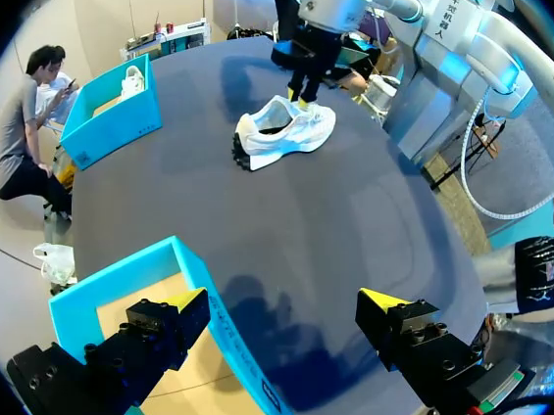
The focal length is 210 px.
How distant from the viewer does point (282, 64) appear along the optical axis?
0.269 m

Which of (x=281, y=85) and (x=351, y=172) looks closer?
(x=351, y=172)

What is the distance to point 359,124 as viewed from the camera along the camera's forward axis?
0.589 metres

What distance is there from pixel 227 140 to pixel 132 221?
30.2cm

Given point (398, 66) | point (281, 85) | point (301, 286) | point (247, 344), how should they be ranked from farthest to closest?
point (398, 66)
point (281, 85)
point (301, 286)
point (247, 344)

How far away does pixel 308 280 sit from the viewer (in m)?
0.367

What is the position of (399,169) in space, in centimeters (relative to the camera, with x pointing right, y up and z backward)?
(35.7, 11.3, -52.4)

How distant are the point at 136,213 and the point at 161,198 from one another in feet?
0.227

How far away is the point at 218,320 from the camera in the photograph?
23.2cm

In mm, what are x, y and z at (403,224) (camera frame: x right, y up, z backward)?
(312, -41, -444)

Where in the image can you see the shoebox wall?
(226,328)

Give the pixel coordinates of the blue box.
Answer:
[109, 119]

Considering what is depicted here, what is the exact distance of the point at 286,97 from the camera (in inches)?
24.01

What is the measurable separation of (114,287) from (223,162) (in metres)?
0.351

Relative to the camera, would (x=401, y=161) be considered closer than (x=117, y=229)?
No

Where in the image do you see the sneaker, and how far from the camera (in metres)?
(286, 130), 0.409 metres

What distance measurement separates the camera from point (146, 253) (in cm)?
22.2

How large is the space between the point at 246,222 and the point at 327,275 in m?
0.187

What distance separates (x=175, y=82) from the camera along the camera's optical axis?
61.6 cm

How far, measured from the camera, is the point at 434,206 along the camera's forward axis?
1.592ft
